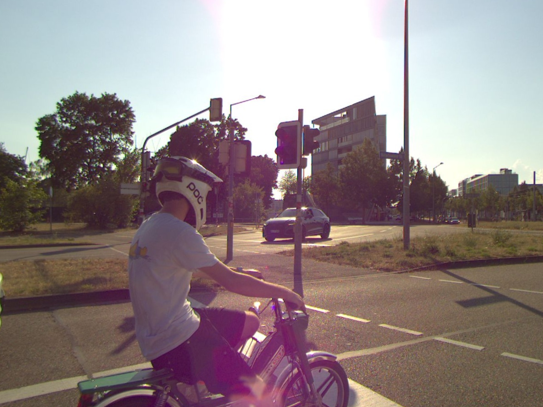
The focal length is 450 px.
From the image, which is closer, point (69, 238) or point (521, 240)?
point (521, 240)

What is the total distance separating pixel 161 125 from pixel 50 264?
1393cm

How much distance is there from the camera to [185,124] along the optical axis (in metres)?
69.7

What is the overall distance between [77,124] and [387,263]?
223 ft

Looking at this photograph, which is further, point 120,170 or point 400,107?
point 120,170

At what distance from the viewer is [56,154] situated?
7026 centimetres

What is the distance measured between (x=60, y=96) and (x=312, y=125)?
238 ft

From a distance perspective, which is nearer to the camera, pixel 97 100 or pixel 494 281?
pixel 494 281

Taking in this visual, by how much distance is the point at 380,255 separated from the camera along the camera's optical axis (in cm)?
1189

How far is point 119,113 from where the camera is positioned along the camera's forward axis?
231ft

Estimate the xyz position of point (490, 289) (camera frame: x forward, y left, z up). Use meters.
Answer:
(7.77, -3.80, -1.43)

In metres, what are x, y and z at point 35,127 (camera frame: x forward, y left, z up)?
(69.70, 36.36, 11.32)

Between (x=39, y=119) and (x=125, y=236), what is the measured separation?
7623 cm

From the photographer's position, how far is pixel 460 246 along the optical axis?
1360 cm

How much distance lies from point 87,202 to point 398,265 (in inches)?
1060

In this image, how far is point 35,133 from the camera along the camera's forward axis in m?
68.4

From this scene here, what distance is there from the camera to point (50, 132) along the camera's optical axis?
68.2 m

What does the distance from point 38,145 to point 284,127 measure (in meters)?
70.0

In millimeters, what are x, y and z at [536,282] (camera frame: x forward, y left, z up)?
(8562, -5065, -1444)

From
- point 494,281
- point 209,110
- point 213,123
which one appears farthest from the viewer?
point 213,123

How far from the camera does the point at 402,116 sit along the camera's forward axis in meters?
14.2

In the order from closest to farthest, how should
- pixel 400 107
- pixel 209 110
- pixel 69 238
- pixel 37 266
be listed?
pixel 37 266
pixel 400 107
pixel 209 110
pixel 69 238

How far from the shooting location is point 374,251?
1266 centimetres
